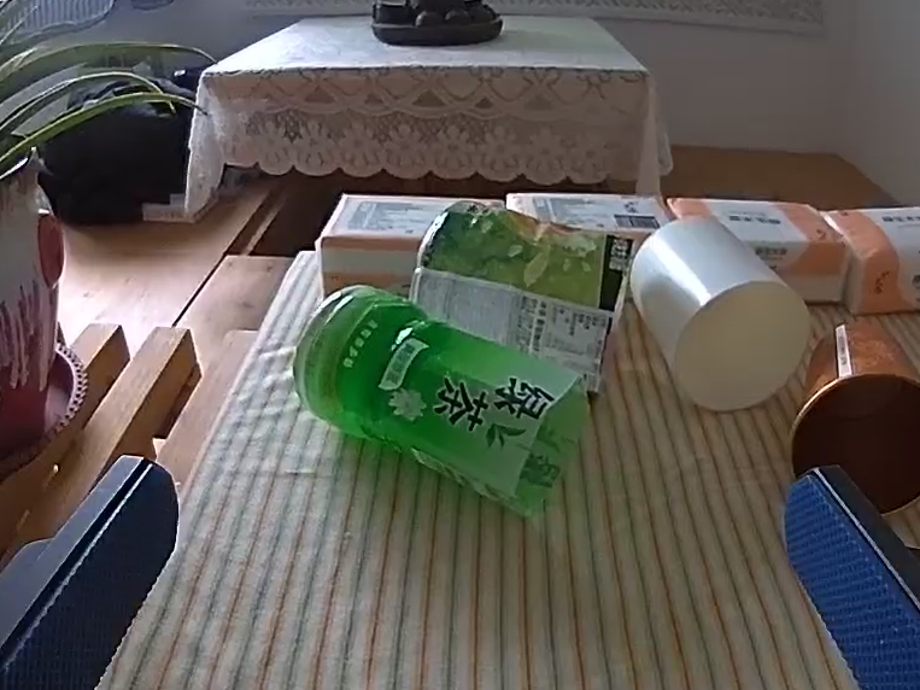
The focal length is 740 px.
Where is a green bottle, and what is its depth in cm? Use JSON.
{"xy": [443, 398], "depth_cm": 29.3}
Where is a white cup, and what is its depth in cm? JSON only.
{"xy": [721, 316], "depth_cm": 34.2}
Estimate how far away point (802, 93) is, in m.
1.827
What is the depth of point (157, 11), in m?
1.728
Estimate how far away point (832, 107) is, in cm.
183.6
